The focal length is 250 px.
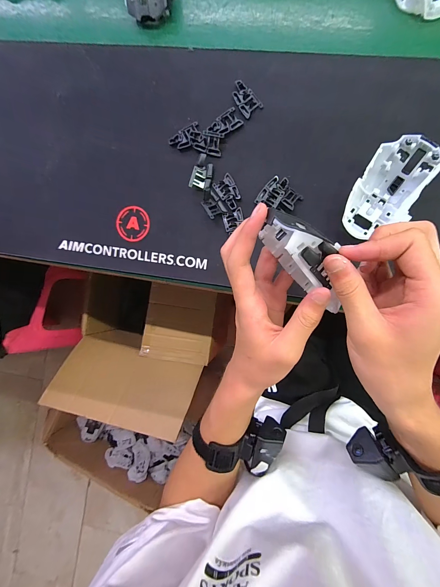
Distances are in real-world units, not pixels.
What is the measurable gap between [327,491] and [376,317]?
0.777 feet

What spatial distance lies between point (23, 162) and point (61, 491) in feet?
4.803

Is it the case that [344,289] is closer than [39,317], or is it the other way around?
[344,289]

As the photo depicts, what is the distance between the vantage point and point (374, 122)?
0.272m

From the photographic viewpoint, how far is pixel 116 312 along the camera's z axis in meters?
0.852

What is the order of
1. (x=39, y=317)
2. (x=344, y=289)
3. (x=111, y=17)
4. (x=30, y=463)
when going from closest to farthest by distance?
(x=344, y=289)
(x=111, y=17)
(x=39, y=317)
(x=30, y=463)

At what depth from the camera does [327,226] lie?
288 mm

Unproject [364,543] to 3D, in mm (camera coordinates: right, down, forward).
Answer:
(129, 217, 210)

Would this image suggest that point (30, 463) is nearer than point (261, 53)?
No

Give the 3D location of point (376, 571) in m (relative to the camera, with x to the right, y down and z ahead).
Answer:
(0.126, 0.218, 0.190)

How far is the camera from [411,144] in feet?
0.778

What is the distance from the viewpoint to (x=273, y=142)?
30.9cm

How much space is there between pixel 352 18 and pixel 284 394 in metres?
0.532

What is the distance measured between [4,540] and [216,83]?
6.588ft

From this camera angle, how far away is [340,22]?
0.944 ft

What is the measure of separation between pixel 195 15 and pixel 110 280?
650mm

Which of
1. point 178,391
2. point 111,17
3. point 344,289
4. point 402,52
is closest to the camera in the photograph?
point 344,289

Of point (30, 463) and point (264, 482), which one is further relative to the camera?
point (30, 463)

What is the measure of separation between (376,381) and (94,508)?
155.2 centimetres

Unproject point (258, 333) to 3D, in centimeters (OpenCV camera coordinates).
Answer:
(3.5, 3.2, 20.2)

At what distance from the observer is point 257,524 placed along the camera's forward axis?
244 millimetres

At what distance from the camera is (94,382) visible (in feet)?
2.194

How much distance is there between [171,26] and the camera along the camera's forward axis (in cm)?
34.6
